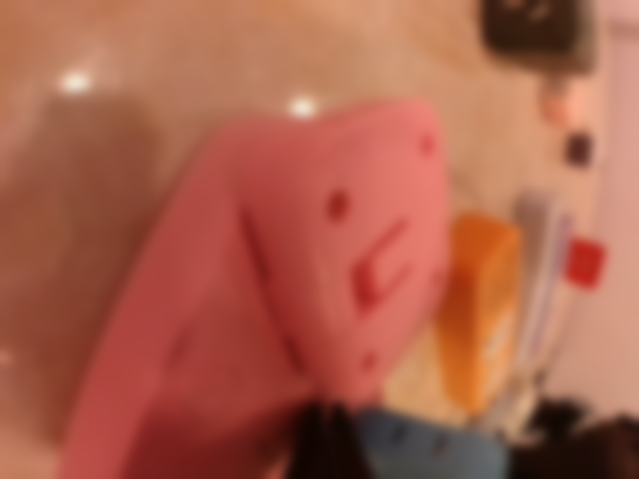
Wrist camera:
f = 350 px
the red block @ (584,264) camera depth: 372 millimetres.
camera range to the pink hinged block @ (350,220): 64 millimetres.
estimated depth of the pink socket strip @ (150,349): 58 millimetres.
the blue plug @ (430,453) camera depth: 82 millimetres.
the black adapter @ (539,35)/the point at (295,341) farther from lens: The black adapter @ (539,35).
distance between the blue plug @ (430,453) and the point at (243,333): 63 millimetres.
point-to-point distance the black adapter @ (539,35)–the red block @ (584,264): 364 millimetres.
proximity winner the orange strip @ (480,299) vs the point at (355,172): The point at (355,172).
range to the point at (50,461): 78 millimetres.
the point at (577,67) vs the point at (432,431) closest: The point at (432,431).
